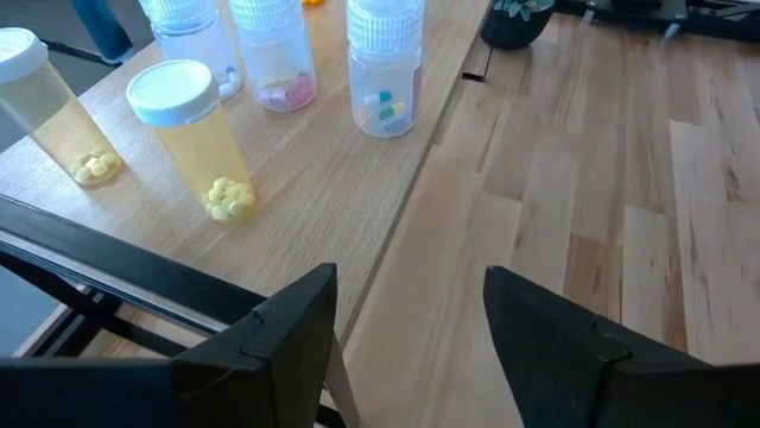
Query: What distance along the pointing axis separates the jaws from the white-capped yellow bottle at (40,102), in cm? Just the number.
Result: 5.4
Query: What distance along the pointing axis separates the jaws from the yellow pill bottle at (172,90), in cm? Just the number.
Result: 2.7
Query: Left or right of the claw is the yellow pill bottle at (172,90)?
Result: left
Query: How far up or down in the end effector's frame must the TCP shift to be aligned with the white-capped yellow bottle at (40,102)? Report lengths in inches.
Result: 1.8 up
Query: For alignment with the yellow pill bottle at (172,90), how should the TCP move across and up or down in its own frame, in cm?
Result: 7.5 left, 5.2 up
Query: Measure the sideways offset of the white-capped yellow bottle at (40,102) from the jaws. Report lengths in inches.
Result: 5.5 left
